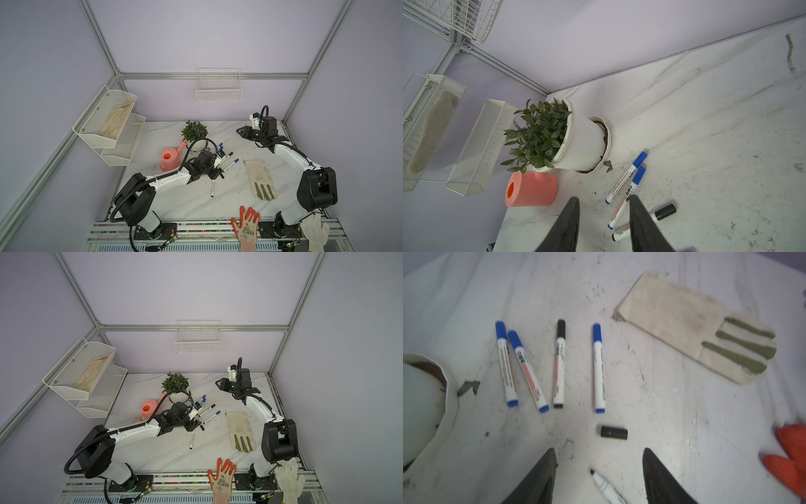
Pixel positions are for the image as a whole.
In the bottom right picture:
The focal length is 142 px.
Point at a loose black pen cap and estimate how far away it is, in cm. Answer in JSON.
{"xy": [614, 432], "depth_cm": 18.2}
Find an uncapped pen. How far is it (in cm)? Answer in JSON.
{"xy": [606, 486], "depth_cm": 17.1}
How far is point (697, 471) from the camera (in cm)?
17.9
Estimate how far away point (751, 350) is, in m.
0.23
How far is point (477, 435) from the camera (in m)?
0.19
